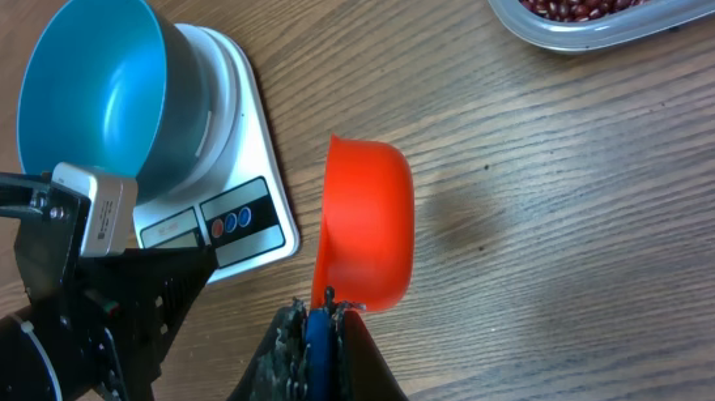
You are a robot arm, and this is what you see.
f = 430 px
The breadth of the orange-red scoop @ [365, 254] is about 0.029 metres.
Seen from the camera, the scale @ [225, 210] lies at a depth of 0.334 metres.
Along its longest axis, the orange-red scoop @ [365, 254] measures 0.053 metres.
